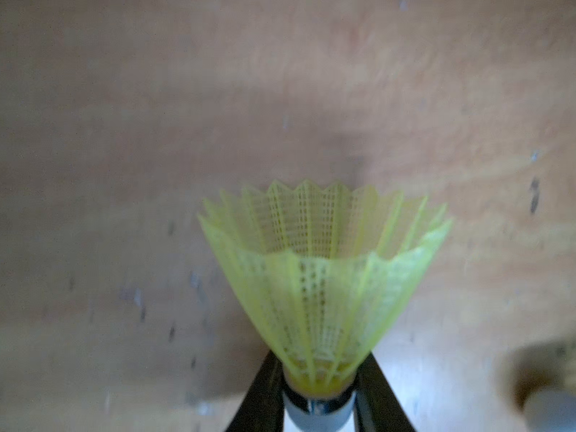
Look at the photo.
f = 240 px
If I drew a straight line from the point at (235, 401) to the point at (67, 400), how long would it be? I need it in centimeters. No need to be exact. Number only.
=> 6
Would you say the point at (60, 293) lies more than 5 cm from where the camera is?
=> yes
I'd like the distance from the camera to the point at (135, 307). I need it in centimeters. No need to be exact. Number only.
=> 10
From this vantage point, how far off is the point at (67, 400)? I need it in centimeters. No need to be exact. Number only.
=> 10
How far is the point at (325, 189) from where the picture was taken? I need it in centimeters. No need to be exact. Number only.
=> 10
How far back from the lens is the point at (66, 143)? I need it in centimeters. No need to be exact. Number only.
=> 9
depth from camera for the point at (235, 401)
I need it in centimeters. No need to be exact. Number only.
=> 10
